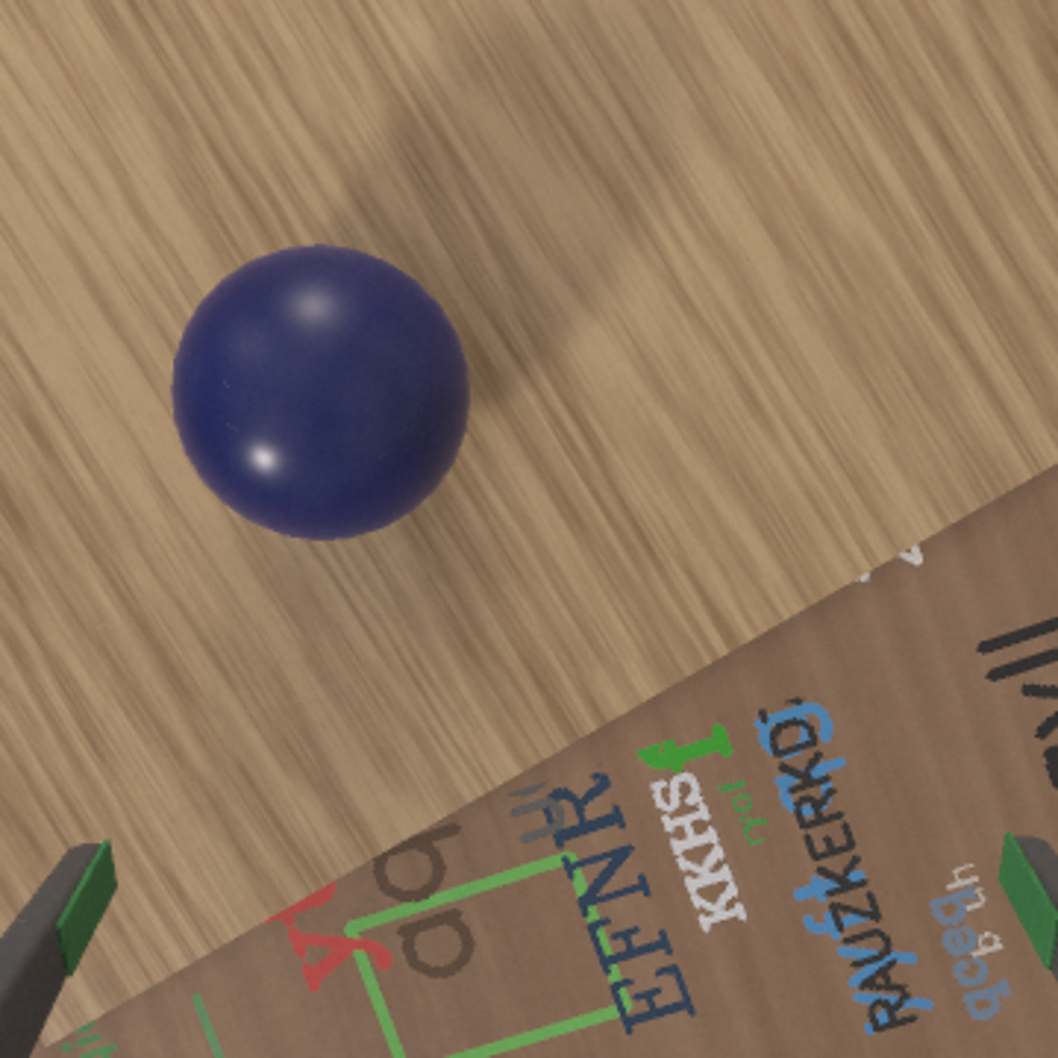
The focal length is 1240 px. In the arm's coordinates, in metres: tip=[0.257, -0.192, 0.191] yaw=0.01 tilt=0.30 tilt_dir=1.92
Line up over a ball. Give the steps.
Ball: at (321, 392)
Where the gripper would land: (615, 647)
Offset right in the image ≈ -0.047 m
Offset up in the image ≈ 0.054 m
Image right, in the arm's axes = (cos(yaw), sin(yaw)) = (cos(0.01), sin(0.01)) = (1.000, 0.010)
Image up, in the arm's axes = (-sin(yaw), cos(yaw)) = (-0.010, 1.000)
Move = offset right × image right + offset up × image up = -0.047 × (1.000, 0.010) + 0.054 × (-0.010, 1.000) = (-0.048, 0.054) m
Goal = tip + move = (0.257, -0.192) + (-0.048, 0.054) = (0.209, -0.138) m
Length of the move = √((-0.048)² + 0.054²) = 0.072 m
Lined up before the move (within 0.02 m)? 0.072 ≥ 0.02, so no
